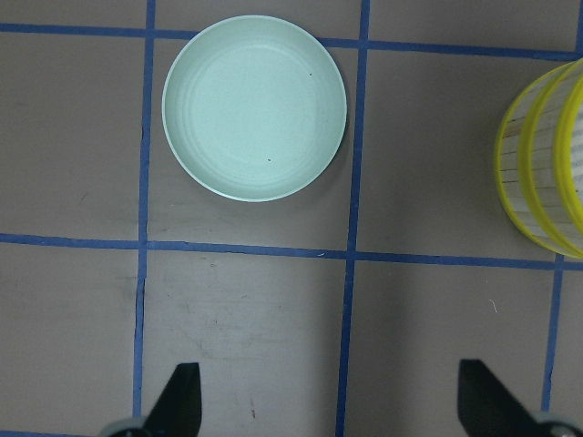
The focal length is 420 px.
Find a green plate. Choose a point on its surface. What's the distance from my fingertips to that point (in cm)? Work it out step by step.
Where the fingertips would meet: at (326, 371), depth: about 16.0 cm
Green plate: at (253, 99), depth: about 47.5 cm
Forward = object depth - fingertip depth = 47.5 - 16.0 = 31.5 cm
Right of the fingertips: about -5.9 cm
Down from the fingertips: about -19.2 cm
Straight-line distance = sqrt(forward^2 + right^2 + down^2) = sqrt(31.5^2 + (-5.9)^2 + (-19.2)^2) = 37.4 cm
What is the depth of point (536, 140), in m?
0.398
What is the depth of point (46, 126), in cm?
48.2
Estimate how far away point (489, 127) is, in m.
0.479
